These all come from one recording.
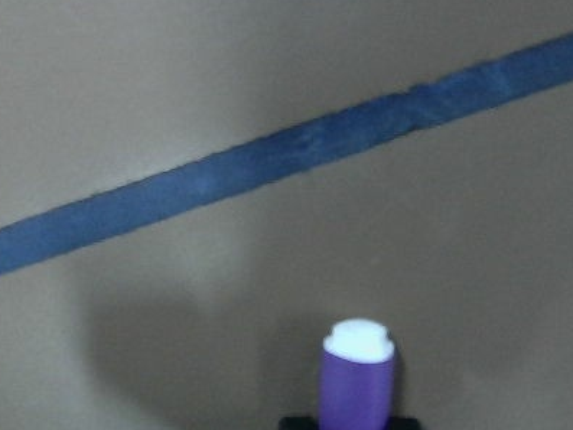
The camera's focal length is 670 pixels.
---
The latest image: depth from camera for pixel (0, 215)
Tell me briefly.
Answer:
The camera depth at pixel (0, 215) is 5.9 inches.
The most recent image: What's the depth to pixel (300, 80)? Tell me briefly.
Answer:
The camera's distance to pixel (300, 80) comes out to 5.7 inches.
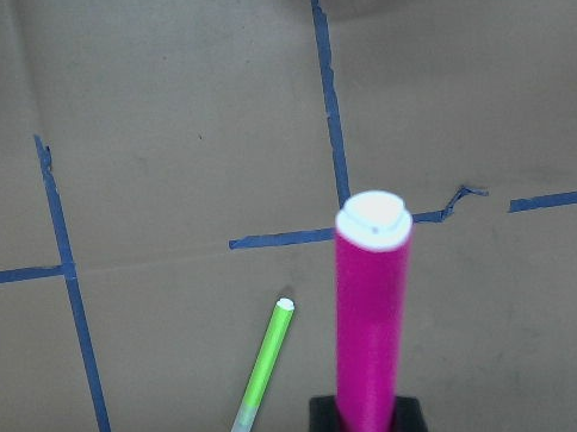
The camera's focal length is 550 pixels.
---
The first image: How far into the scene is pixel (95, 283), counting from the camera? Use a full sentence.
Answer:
Relative to the camera, pixel (95, 283) sits at a depth of 6.0 inches.
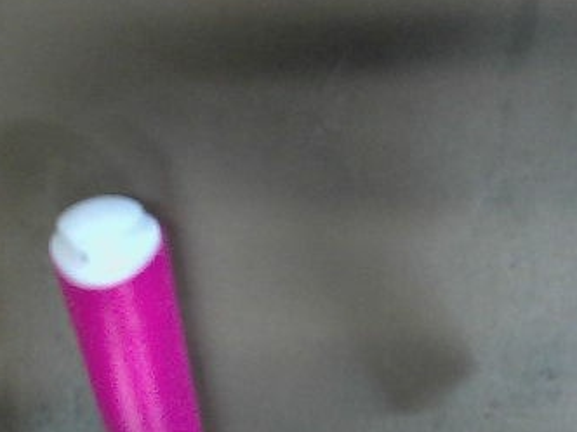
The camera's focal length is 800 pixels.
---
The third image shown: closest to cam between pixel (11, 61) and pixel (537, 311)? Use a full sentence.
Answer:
Of pixel (537, 311) and pixel (11, 61), the one nearer the lens is pixel (11, 61).
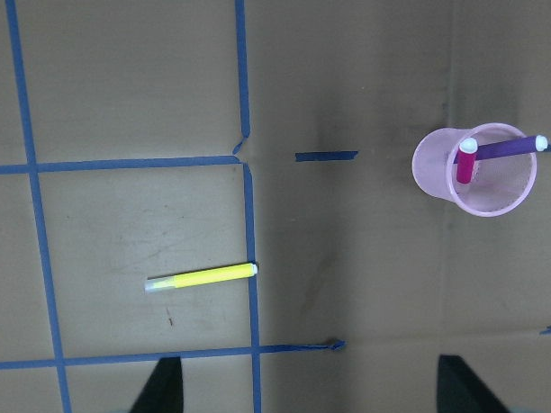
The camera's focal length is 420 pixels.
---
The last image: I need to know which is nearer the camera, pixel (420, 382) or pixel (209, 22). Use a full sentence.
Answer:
From the camera's viewpoint, the closer of pixel (420, 382) and pixel (209, 22) is pixel (209, 22).
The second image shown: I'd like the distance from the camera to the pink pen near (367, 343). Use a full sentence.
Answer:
The camera depth at the pink pen near (367, 343) is 4.9 inches.
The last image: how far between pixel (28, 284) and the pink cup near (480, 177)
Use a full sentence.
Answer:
Taking depth into account, pixel (28, 284) and the pink cup near (480, 177) are 21.5 inches apart.
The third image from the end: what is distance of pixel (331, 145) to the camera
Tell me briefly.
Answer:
The z-distance from the camera to pixel (331, 145) is 17.8 inches.
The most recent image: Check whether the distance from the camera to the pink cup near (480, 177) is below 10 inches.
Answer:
no
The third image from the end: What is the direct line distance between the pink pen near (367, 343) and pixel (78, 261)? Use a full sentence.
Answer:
Going straight from the pink pen near (367, 343) to pixel (78, 261) covers 15.9 inches.
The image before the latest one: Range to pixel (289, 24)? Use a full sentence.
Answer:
Relative to the camera, pixel (289, 24) sits at a depth of 4.0 inches.
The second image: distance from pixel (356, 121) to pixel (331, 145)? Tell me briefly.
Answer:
The estimated distance from pixel (331, 145) to pixel (356, 121) is 1.1 inches.
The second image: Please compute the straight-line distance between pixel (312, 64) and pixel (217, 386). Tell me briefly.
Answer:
As the crow flies, pixel (312, 64) to pixel (217, 386) is 11.2 inches.
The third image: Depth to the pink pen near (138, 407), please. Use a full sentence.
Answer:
The estimated depth of the pink pen near (138, 407) from the camera is 4.7 inches.
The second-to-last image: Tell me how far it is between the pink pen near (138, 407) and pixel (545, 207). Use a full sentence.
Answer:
The vector from the pink pen near (138, 407) to pixel (545, 207) has a length of 2.7 inches.
